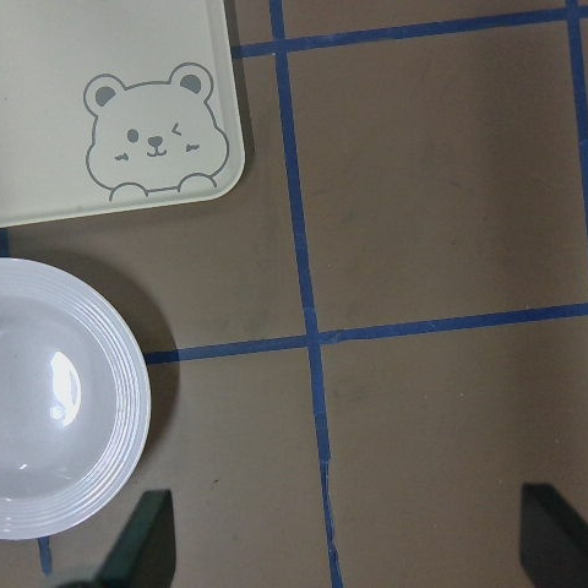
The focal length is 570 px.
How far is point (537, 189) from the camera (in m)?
0.47
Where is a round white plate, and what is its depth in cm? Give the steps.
Pixel: (129, 404)
Opposite edges: (28, 261), (28, 538)
Apparent size = 538 - 261 = 277 px
Physical size ~ 22.4 cm
Distance from the camera = focal length * physical size / apparent size = 570 * 22.4 / 277 = 46.1 cm
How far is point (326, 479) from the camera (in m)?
0.48
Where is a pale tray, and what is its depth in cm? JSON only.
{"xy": [30, 121], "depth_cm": 46.1}
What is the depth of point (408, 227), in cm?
46.8
